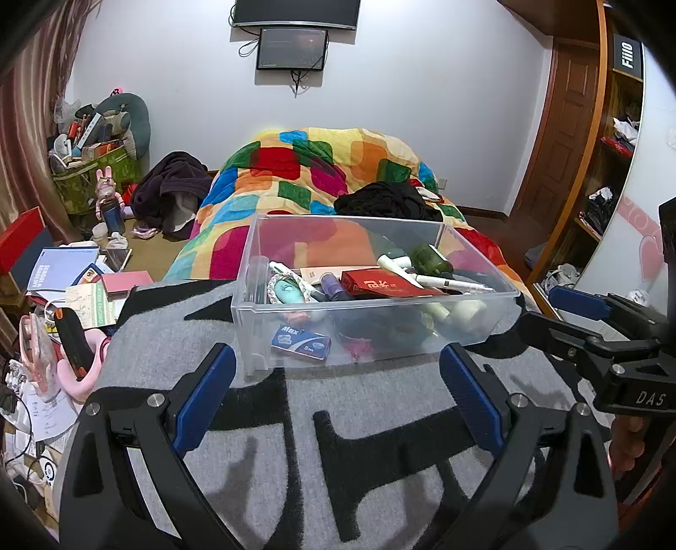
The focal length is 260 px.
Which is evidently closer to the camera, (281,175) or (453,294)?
(453,294)

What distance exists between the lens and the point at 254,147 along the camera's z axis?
74.8 centimetres

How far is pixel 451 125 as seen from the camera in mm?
1584

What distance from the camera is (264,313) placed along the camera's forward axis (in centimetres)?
16.0

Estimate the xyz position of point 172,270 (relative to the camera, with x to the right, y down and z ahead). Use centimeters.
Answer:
(-32.8, -0.3, 43.8)

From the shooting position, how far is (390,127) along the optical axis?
1.567m

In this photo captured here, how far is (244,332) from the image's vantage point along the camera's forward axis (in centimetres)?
16.7

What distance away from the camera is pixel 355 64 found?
123.7 centimetres

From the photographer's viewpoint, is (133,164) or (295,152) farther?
(133,164)

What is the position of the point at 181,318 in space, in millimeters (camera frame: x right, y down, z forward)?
(-155, 45, 220)

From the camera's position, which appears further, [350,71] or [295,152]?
[350,71]

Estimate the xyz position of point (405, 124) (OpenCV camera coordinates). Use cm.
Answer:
(46.8, -103.5, 156.4)

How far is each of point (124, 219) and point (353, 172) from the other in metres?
0.995

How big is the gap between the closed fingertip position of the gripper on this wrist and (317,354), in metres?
0.078

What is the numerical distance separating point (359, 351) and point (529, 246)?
7.748 feet

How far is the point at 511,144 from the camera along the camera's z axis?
1.702m

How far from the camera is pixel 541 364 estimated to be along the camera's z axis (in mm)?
226

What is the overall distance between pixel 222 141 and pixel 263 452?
176.7cm

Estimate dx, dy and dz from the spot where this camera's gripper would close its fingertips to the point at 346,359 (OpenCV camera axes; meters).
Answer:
(0.007, 0.039, 0.082)

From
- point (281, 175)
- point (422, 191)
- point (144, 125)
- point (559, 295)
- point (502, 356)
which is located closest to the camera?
point (559, 295)

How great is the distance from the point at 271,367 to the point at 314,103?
1.653m

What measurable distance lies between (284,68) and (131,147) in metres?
1.054

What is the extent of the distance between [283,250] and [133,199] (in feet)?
2.615

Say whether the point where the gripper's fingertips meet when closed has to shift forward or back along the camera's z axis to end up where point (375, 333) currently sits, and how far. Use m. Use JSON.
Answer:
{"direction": "forward", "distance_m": 0.066}

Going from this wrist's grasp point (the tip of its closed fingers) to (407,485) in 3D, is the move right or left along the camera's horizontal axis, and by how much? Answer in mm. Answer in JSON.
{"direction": "right", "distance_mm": 47}

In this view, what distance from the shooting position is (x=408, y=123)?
61.37 inches

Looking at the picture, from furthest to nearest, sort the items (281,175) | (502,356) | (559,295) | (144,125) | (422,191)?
(144,125) → (422,191) → (281,175) → (502,356) → (559,295)
